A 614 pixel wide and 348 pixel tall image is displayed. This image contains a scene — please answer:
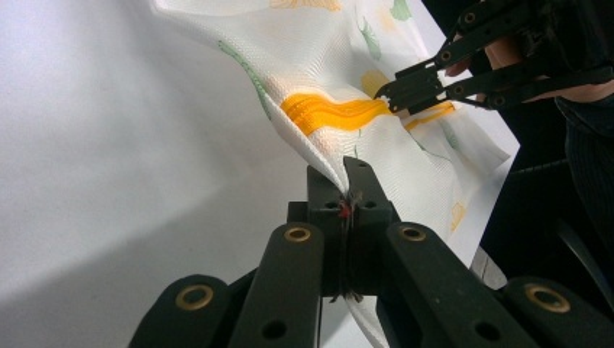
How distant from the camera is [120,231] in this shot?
0.10 metres

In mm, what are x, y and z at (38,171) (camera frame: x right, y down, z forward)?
(-82, 0, 96)

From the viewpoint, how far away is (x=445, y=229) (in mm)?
238

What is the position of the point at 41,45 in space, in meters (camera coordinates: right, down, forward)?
(-0.095, -0.046, 0.112)

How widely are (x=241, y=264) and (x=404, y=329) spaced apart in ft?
0.25

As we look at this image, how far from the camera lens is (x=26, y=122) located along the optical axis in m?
0.10

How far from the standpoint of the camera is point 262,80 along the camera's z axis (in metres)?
0.12

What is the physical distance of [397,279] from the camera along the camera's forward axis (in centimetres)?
6.2

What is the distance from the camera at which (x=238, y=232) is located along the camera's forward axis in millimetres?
130

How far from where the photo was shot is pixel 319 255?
0.06 metres

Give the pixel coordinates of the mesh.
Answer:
(319,155)

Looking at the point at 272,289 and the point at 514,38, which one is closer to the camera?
the point at 272,289

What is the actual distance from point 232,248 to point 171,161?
0.04 metres

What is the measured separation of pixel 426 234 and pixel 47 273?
3.99 inches

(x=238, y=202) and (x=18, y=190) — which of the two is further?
(x=238, y=202)

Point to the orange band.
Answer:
[341,112]

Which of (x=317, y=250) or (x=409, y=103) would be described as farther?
(x=409, y=103)

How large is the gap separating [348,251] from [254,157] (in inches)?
3.44

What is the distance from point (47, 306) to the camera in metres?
0.08
